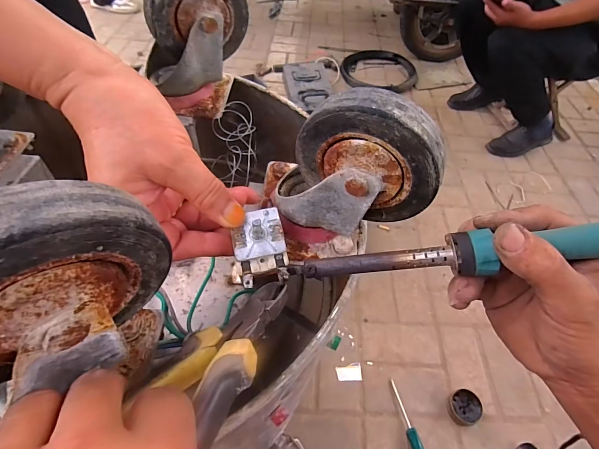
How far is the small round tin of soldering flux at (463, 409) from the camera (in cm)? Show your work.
Edges: (465, 388), (465, 426)
Actual size ≈ 8.1 cm
Size in pixels = 426 - 388 = 38 px
Focal length ≈ 330 px
Distance = focal length × actual size / size in pixels = 330 × 8.1 / 38 = 70.3 cm
